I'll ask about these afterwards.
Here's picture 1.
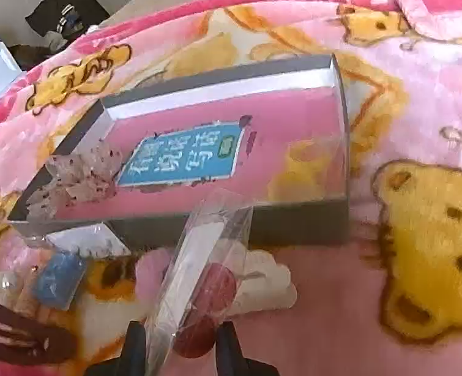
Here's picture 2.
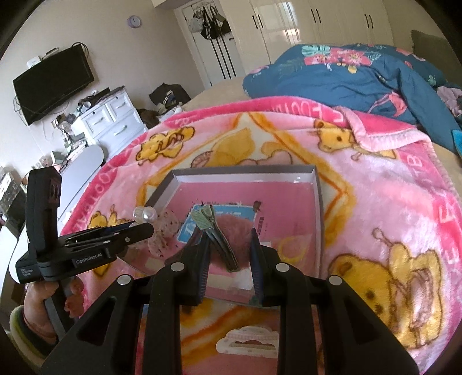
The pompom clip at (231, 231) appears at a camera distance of 11.9 centimetres.
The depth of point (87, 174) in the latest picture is 95.8 centimetres.
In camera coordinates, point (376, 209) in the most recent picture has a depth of 20.5 centimetres.
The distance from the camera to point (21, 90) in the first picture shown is 64.5 centimetres.
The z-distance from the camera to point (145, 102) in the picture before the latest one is 46.4 centimetres.
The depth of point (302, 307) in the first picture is 21.4 centimetres.
